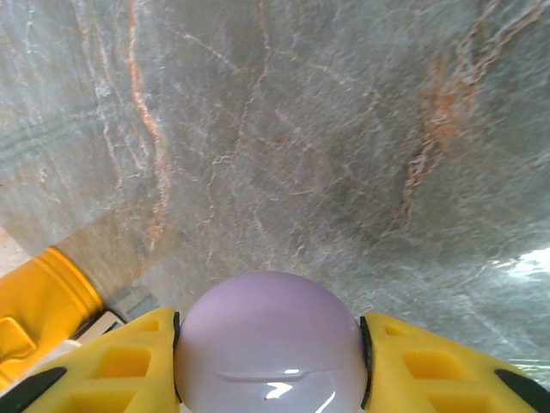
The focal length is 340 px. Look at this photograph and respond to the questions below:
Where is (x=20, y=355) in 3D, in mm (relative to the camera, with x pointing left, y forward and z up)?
(230, 297, -135)

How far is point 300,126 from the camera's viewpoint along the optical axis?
0.10 m

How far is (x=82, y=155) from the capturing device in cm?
19.3

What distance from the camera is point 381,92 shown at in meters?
0.08

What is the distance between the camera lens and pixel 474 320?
10.1cm

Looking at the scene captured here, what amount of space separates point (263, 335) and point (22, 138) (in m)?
0.25

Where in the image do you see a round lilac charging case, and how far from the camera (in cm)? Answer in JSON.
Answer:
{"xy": [271, 344], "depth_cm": 7.6}

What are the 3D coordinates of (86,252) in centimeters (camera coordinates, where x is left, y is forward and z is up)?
(17.0, 29.5, -4.3)

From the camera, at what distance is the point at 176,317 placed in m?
0.09

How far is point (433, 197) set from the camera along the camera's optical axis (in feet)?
0.29

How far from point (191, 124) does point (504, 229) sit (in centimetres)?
10.5

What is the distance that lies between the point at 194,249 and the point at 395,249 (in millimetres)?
110

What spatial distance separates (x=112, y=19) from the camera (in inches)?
4.68

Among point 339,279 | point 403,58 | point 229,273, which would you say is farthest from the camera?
point 229,273

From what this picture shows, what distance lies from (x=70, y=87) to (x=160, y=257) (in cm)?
10.5

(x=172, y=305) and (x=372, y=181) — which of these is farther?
(x=172, y=305)

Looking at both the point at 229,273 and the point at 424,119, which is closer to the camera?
the point at 424,119

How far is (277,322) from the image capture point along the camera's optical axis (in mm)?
77
